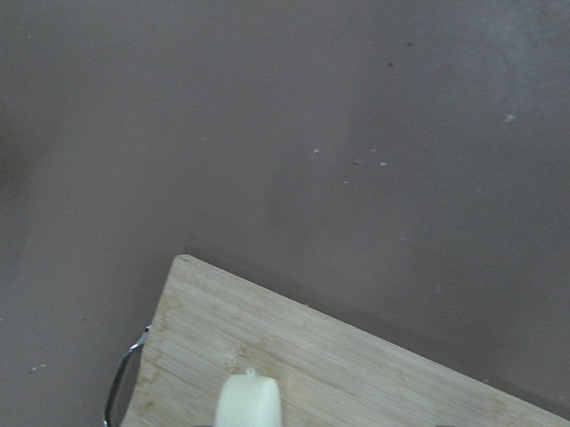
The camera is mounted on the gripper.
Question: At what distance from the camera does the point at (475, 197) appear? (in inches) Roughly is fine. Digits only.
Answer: 9

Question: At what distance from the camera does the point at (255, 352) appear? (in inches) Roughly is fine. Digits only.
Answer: 10

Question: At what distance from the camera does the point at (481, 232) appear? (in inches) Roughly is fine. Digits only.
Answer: 9

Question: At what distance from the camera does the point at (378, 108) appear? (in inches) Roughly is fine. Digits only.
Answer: 10

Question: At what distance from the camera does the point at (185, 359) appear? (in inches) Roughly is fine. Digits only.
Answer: 11

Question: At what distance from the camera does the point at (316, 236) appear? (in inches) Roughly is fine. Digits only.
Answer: 10

